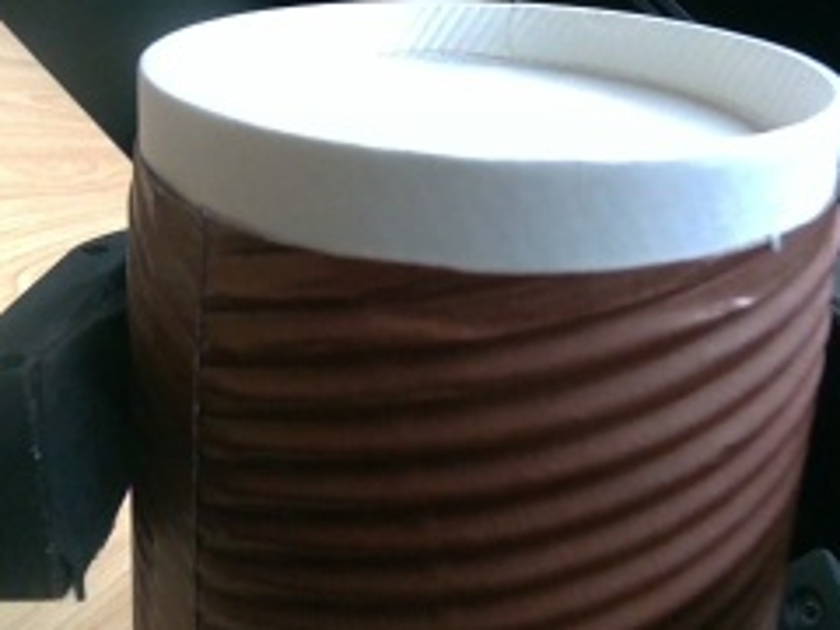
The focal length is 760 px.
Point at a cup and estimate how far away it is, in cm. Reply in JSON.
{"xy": [488, 215], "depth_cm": 5.3}
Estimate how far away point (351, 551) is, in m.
0.061
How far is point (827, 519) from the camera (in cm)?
7.9
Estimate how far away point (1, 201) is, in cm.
38.9
